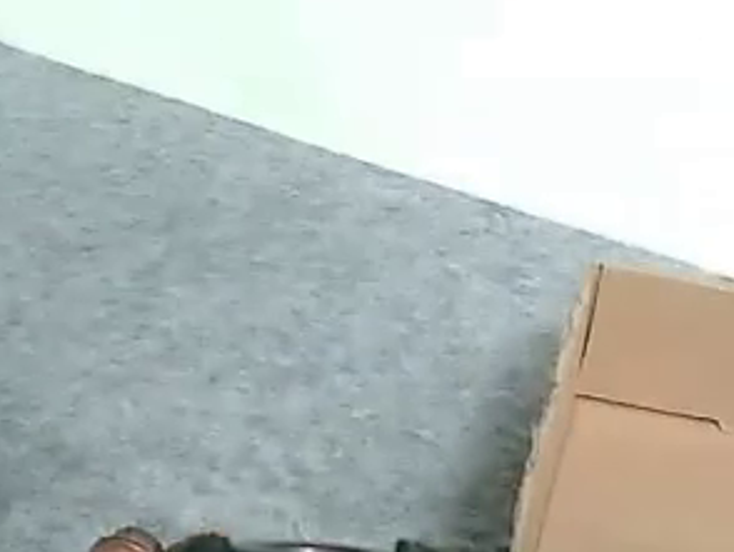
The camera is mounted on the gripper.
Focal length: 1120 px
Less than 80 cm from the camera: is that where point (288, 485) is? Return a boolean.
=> True
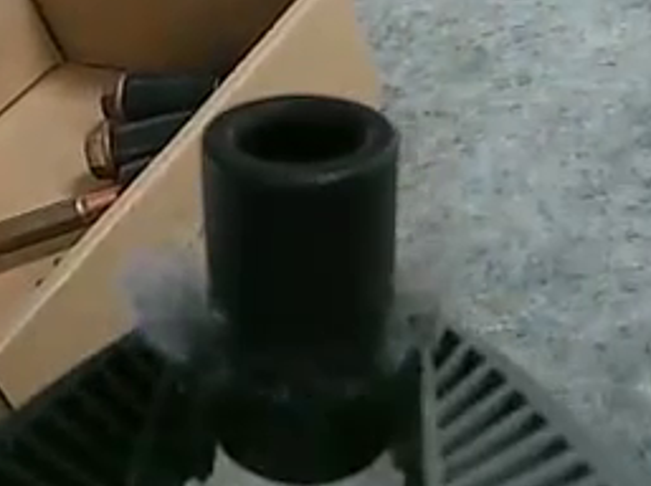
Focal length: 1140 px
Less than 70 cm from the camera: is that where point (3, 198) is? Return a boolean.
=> True
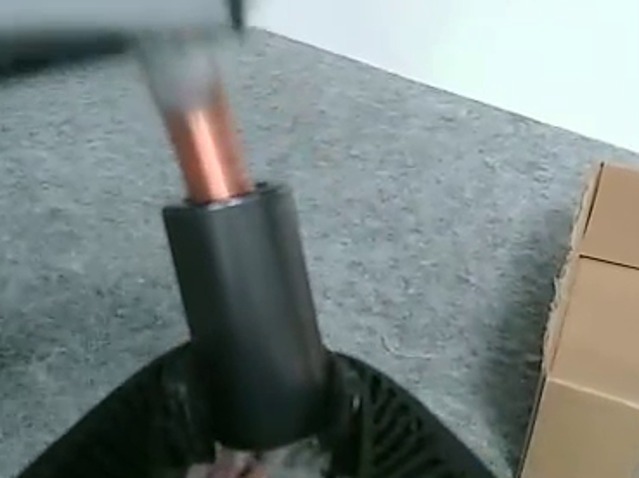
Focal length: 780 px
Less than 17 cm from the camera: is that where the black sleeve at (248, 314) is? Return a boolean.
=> True
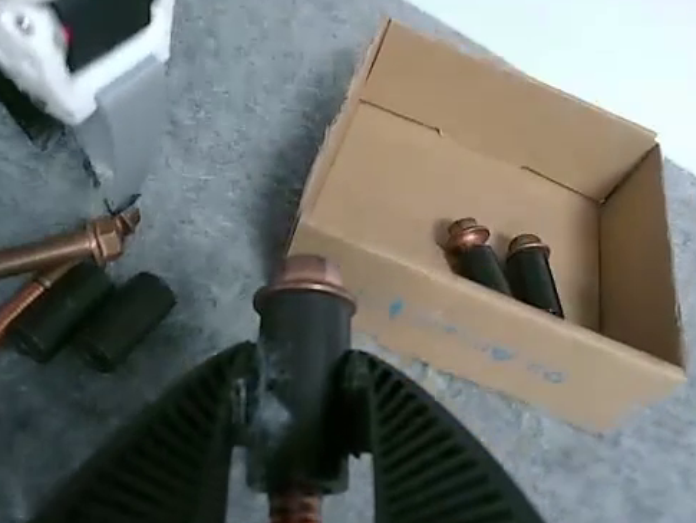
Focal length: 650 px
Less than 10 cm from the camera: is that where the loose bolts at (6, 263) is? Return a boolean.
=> False
